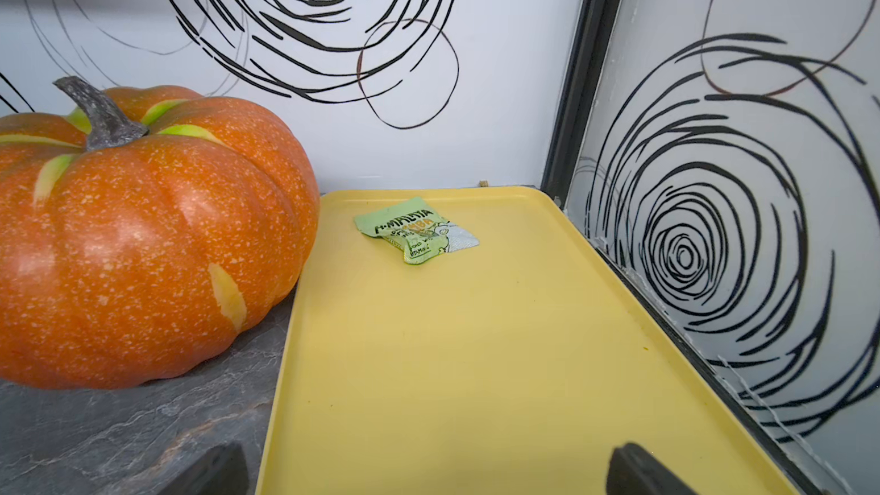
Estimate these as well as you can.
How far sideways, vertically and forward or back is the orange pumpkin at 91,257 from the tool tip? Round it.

15cm to the left, 1cm up and 9cm forward to get there.

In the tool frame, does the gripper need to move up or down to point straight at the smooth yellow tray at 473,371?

In gripper coordinates, pointing straight at the smooth yellow tray at 473,371 requires the gripper to move down.

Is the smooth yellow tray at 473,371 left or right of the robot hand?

That's right.

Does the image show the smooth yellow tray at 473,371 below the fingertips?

No.

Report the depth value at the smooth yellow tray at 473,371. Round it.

It's about 26cm away.

